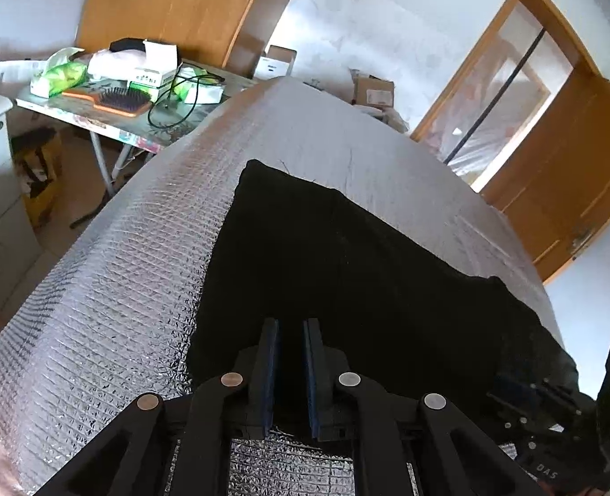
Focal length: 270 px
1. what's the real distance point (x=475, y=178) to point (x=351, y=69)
130.2 cm
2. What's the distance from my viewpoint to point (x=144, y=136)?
Depth: 40.0 cm.
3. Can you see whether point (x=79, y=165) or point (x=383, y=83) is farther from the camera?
The more distant is point (x=383, y=83).
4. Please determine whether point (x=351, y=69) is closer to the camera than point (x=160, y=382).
No
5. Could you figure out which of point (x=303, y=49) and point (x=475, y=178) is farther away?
It would be point (x=475, y=178).
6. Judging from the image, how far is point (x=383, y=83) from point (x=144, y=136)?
Close to 121.5 cm.
